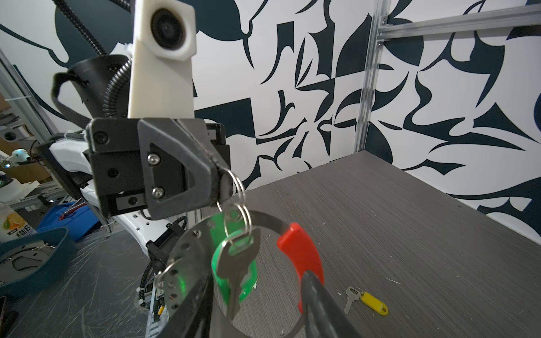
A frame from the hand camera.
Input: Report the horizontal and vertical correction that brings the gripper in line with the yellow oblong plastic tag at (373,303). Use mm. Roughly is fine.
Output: 227 mm right, 290 mm down
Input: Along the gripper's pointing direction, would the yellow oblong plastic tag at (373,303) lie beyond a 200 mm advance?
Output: no
